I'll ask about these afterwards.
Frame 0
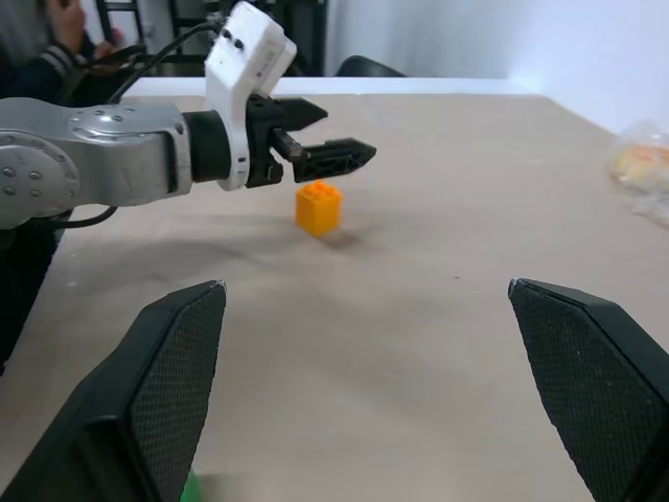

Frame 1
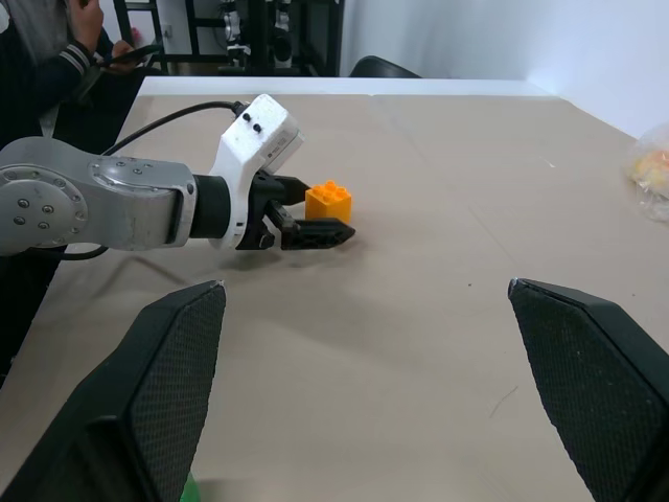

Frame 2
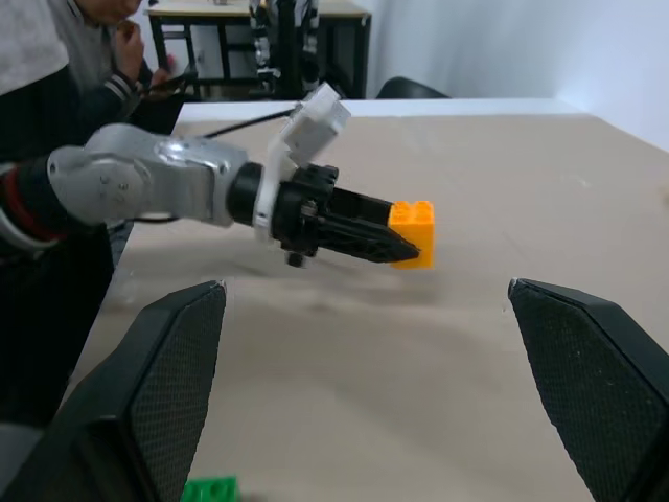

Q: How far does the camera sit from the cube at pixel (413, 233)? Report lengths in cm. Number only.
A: 31.1
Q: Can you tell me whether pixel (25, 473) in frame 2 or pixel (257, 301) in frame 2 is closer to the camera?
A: pixel (25, 473) in frame 2
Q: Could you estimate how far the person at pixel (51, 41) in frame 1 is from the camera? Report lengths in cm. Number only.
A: 88.6
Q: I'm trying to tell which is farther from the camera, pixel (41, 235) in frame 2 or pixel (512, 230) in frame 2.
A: pixel (512, 230) in frame 2
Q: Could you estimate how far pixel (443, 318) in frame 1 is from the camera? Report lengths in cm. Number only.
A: 31.1
